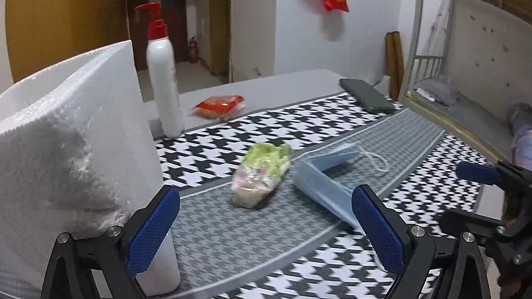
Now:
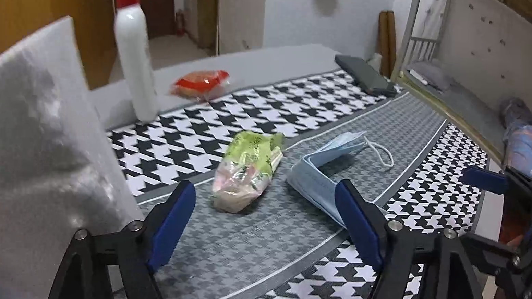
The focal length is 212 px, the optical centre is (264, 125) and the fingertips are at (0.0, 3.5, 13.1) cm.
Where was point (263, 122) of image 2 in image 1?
[273, 138]
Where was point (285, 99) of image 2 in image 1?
[293, 119]
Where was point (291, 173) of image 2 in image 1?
[296, 175]
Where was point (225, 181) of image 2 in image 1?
[241, 180]
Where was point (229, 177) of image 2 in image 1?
[245, 176]
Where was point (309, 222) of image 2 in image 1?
[311, 216]
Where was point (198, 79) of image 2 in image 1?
[217, 103]
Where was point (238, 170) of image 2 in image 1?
[253, 171]
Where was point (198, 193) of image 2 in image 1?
[218, 193]
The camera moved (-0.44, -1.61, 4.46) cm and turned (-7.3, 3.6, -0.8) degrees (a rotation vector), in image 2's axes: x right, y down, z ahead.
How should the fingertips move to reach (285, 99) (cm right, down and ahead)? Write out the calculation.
In image 1: (293, 119)
Lens distortion: small
Corrected for the turn = (293, 119) rotated by (7.3, -3.6, 0.8) degrees = (280, 92)
Disparity in y = 92 − 99 = -7 px, too small to triangulate
Depth by eye ≈ 31.1 cm
Right of the camera = (x − centre x) × depth ÷ focal length = (285 − 264) × 31.1 ÷ 212 = 3.1 cm
Down from the camera = (y − centre y) × depth ÷ focal length = (99 − 125) × 31.1 ÷ 212 = -3.8 cm
Offset = (right, down, depth) − fingertips = (3.1, -3.8, 31.1) − (0.0, 3.5, 13.1) = (3.1, -7.3, 18.0) cm
Between the fingers? no
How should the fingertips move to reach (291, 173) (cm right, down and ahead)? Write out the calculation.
In image 1: (296, 175)
Lens distortion: small
Corrected for the turn = (296, 175) rotated by (7.3, -3.6, 0.8) degrees = (281, 147)
Disparity in y = 147 − 173 = -26 px
Pixels from centre = 147 − 125 = 22 px
Depth = (focal length × move down − pixels from centre × move ahead) ÷ disparity = (212 × (-1.61) − 22 × 4.46) ÷ (-26) = (-341.32 − 98.12) ÷ (-26) = -439.44 ÷ (-26) = 16.9 cm
Right of the camera ≈ 2.2 cm
Down from the camera ≈ 4.0 cm
Offset = (right, down, depth) − fingertips = (2.2, 4.0, 16.9) − (0.0, 3.5, 13.1) = (2.2, 0.5, 3.8) cm
Between the fingers? no
